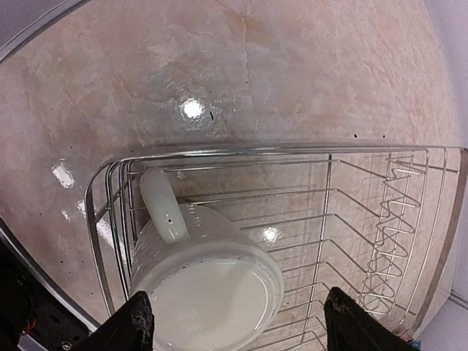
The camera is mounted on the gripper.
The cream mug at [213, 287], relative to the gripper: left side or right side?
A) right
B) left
B
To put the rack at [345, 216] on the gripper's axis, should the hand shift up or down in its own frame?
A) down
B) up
A
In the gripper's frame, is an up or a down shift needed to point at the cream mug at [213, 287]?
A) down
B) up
A
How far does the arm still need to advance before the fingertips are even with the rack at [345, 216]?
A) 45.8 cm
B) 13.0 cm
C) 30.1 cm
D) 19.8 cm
D
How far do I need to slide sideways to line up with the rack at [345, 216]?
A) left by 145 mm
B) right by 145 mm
B
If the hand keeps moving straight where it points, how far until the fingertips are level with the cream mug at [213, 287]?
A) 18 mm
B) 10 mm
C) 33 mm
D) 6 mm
C
